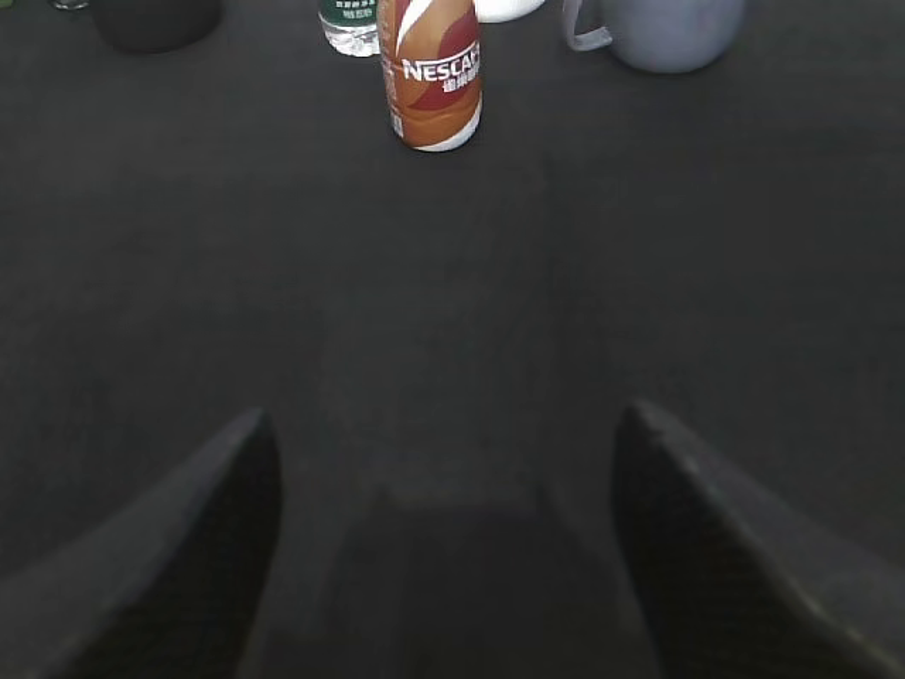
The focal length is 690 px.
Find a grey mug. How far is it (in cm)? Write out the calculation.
Location: (666, 30)
Edges: (564, 36), (734, 36)
Span in pixels = 734 - 564 = 170 px
Real span ≈ 9.8 cm
Depth = focal length × real span / span in pixels = 690 × 9.8 / 170 = 39.8 cm
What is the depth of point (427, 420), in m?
0.30
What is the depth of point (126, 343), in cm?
34.2
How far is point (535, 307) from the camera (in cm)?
32.7
